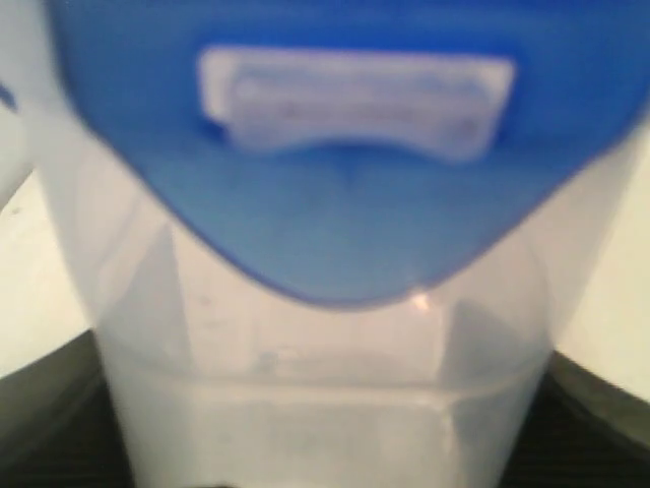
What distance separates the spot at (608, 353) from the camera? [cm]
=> 25.2
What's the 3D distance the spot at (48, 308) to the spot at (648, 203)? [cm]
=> 42.6
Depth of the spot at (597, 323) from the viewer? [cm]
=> 26.8
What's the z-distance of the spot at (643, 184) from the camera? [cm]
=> 32.8
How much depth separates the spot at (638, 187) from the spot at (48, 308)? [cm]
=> 5.7
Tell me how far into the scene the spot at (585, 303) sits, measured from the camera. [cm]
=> 28.0
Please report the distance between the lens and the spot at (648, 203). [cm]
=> 31.5
